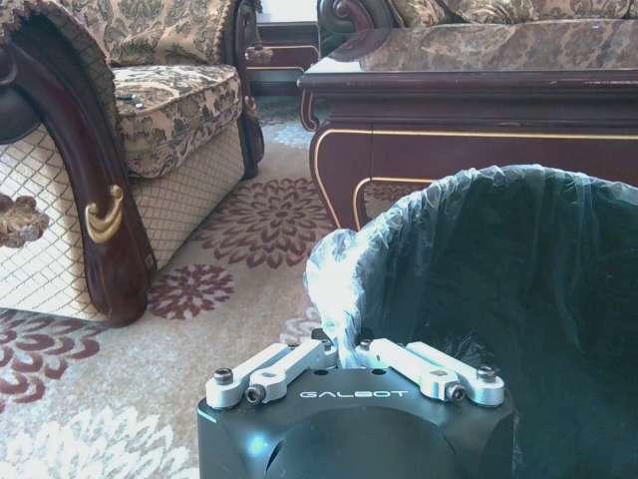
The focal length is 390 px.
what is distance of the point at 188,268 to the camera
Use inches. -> Roughly 42.9 in from the viewpoint.
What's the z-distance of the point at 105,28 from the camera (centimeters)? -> Roughly 130.1 cm.
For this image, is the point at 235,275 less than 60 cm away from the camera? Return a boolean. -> false
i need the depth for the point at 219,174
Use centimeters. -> I'd estimate 129.7 cm.
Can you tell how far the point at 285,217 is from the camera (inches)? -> Its depth is about 51.7 in.
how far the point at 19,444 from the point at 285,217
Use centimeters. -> Around 87.2 cm, point to point.
